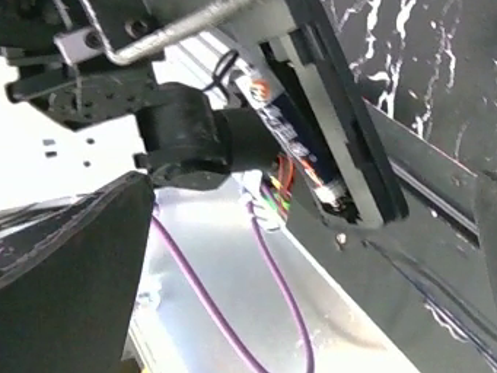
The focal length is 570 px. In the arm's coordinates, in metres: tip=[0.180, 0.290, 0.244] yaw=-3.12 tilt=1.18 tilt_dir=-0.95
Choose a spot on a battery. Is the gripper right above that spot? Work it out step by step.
Battery: at (260, 83)
Spot straight below the gripper: (335, 183)
Gap right in the picture ≈ -0.007 m
Gap up in the picture ≈ 0.026 m
Picture right, in the arm's axes = (cos(yaw), sin(yaw)) = (cos(-3.12), sin(-3.12)) = (-1.000, -0.022)
Picture up, in the arm's axes = (-sin(yaw), cos(yaw)) = (0.022, -1.000)
Move = gap right × picture right + gap up × picture up = -0.007 × (-1.000, -0.022) + 0.026 × (0.022, -1.000) = (0.008, -0.026) m
New position = tip + move = (0.180, 0.290) + (0.008, -0.026) = (0.188, 0.264) m
Distance to move = √(0.008² + (-0.026)²) = 0.027 m
Lined up (within 0.02 m)? 0.027 ≥ 0.02, so no
